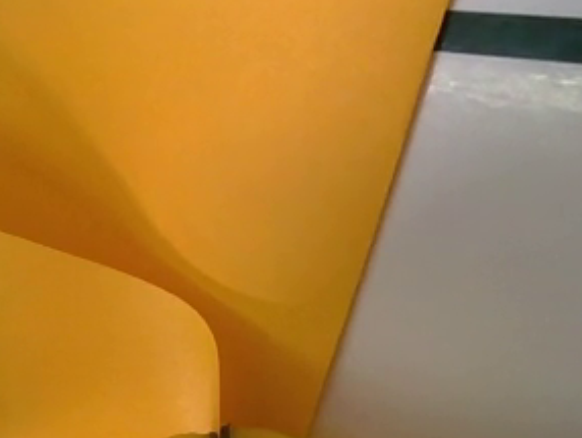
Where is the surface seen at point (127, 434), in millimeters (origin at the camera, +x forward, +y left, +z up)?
(106, 22, -29)

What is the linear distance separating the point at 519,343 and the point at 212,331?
3.6 cm

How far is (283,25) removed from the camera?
0.086 m

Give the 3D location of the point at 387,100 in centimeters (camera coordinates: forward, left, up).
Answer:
(8.3, -1.0, 1.2)

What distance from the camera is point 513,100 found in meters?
0.077

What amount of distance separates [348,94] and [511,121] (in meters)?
0.017

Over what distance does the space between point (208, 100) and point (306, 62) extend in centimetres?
1.3

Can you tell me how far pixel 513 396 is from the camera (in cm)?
8.2

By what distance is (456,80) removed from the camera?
7.9cm

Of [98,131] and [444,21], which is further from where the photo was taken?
[98,131]

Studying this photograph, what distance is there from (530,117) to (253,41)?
0.100 feet

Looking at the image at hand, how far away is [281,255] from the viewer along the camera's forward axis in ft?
0.300

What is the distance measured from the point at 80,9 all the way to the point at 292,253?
41 millimetres

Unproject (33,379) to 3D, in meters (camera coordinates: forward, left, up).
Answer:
(0.112, 0.036, -0.023)

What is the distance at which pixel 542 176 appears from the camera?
7.7 centimetres

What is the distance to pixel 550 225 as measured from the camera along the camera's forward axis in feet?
0.255

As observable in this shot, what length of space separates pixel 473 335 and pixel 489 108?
0.89 inches

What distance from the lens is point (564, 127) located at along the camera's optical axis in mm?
75

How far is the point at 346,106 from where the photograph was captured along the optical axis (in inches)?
3.34
